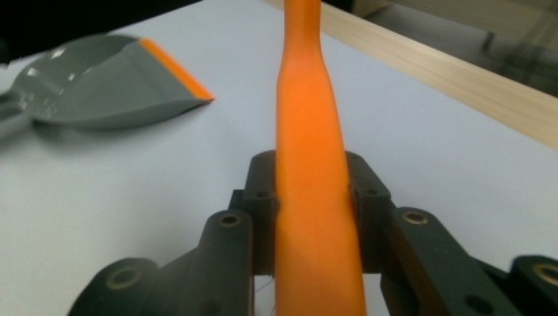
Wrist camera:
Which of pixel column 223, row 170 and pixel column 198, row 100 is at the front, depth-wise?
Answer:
Pixel column 223, row 170
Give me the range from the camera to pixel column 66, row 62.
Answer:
32.2 cm
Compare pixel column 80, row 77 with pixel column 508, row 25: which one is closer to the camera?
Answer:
Pixel column 80, row 77
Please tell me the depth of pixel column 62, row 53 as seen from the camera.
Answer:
32.1 cm
